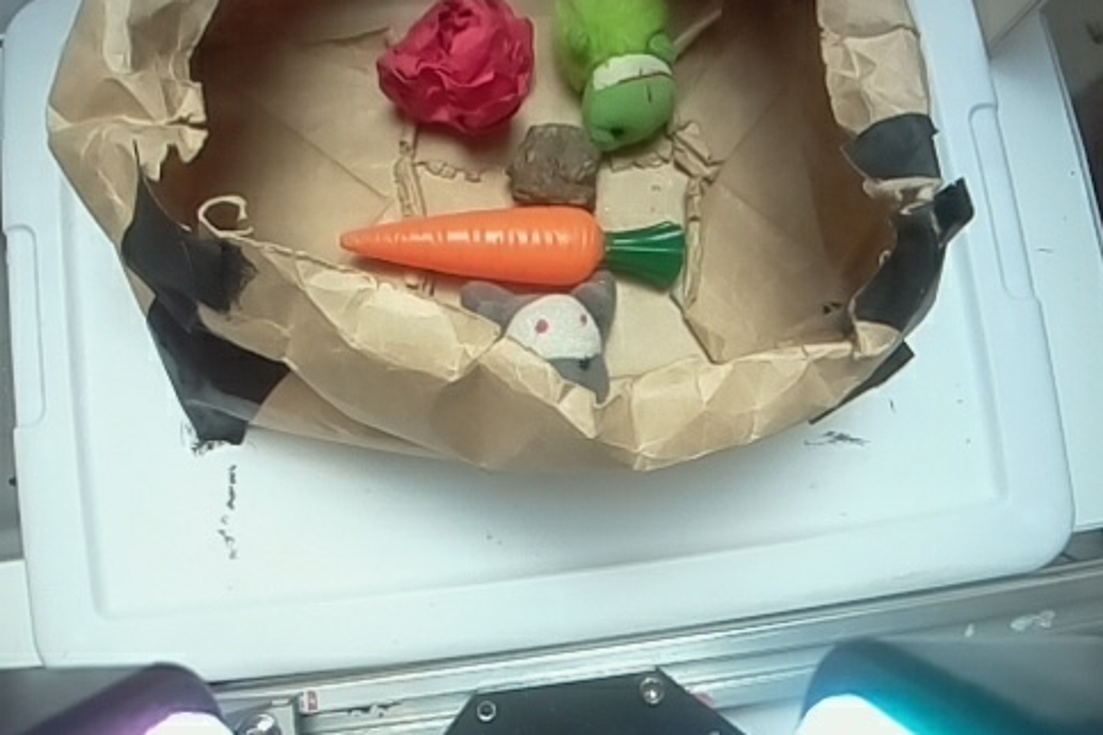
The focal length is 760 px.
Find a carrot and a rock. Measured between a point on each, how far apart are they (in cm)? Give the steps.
Carrot: at (487, 243), depth ≈ 27.6 cm
Rock: at (553, 167), depth ≈ 27.9 cm
Gap across the image ≈ 3.8 cm
Depth gap = 27.9 − 27.6 = 0.3 cm
Straight-line distance = √(gap across the image² + depth gap²) = √(3.8² + 0.3²) = 3.8 cm
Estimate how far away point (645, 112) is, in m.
0.28
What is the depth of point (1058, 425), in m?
0.29
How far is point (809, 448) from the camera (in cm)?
29.1
